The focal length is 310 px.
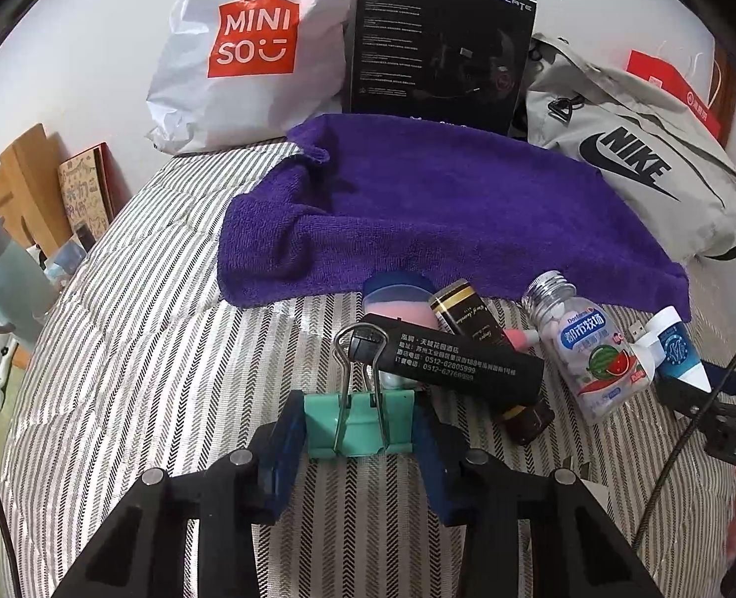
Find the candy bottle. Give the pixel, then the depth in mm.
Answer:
(583, 347), 113 mm

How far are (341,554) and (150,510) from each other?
7.1cm

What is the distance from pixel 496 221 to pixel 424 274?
0.10m

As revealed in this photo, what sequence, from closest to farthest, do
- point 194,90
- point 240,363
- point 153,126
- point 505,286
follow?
point 240,363, point 505,286, point 194,90, point 153,126

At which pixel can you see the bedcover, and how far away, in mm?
(130, 354), 127 mm

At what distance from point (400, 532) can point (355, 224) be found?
134 mm

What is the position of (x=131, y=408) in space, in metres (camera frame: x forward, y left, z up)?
(0.108, 0.115, -0.051)

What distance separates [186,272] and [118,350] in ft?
0.22

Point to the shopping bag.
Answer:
(244, 62)

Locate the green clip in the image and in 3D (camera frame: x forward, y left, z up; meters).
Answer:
[360, 426], at (0.106, 0.002, -0.047)

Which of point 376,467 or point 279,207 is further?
point 279,207

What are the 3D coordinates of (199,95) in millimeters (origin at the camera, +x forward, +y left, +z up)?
(229, 171, 217)

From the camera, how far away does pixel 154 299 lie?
0.502 feet

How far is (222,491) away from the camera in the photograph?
0.178ft

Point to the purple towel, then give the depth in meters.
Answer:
(442, 215), 0.211 meters

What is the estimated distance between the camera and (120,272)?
16.8 cm

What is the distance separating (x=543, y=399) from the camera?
116 millimetres

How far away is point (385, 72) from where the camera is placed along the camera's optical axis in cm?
28.4

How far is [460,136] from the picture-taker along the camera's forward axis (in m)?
0.28

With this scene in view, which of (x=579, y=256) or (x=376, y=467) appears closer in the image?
(x=376, y=467)

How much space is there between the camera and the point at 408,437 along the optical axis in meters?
0.11

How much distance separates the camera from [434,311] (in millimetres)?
129
